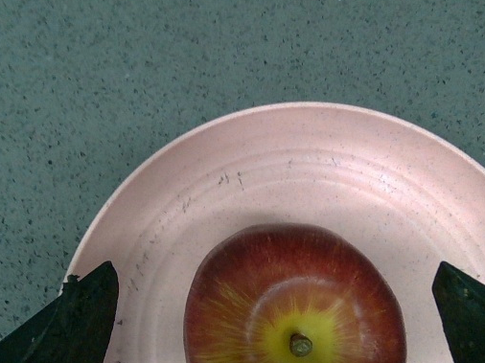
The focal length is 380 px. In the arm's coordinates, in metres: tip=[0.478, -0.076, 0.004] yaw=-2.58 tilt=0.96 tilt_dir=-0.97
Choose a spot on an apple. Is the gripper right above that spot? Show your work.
Apple: pixel (294, 329)
Spot straight below the gripper: (271, 286)
Offset right in the image ≈ 0.006 m
Offset up in the image ≈ -0.012 m
Image right, in the arm's axes = (cos(yaw), sin(yaw)) = (cos(-2.58), sin(-2.58)) = (-0.846, -0.533)
Image up, in the arm's axes = (-sin(yaw), cos(yaw)) = (0.533, -0.846)
Move = offset right · image right + offset up · image up = 0.006 · (-0.846, -0.533) + (-0.012) · (0.533, -0.846) = (-0.011, 0.007) m
Goal = tip + move = (0.478, -0.076) + (-0.011, 0.007) = (0.467, -0.069) m
Length of the move = √((-0.011)² + 0.007²) = 0.013 m
Lined up (within 0.02 m)? 0.013 < 0.02, so yes
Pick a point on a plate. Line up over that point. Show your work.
Plate: pixel (313, 171)
Spot straight below the gripper: (271, 286)
Offset right in the image ≈ 0.026 m
Offset up in the image ≈ 0.072 m
Image right, in the arm's axes = (cos(yaw), sin(yaw)) = (cos(-2.58), sin(-2.58)) = (-0.846, -0.533)
Image up, in the arm's axes = (-sin(yaw), cos(yaw)) = (0.533, -0.846)
Move = offset right · image right + offset up · image up = 0.026 · (-0.846, -0.533) + 0.072 · (0.533, -0.846) = (0.016, -0.075) m
Goal = tip + move = (0.478, -0.076) + (0.016, -0.075) = (0.494, -0.151) m
Length of the move = √(0.016² + (-0.075)²) = 0.077 m
Already lined up (within 0.02 m)? 0.077 ≥ 0.02, so no
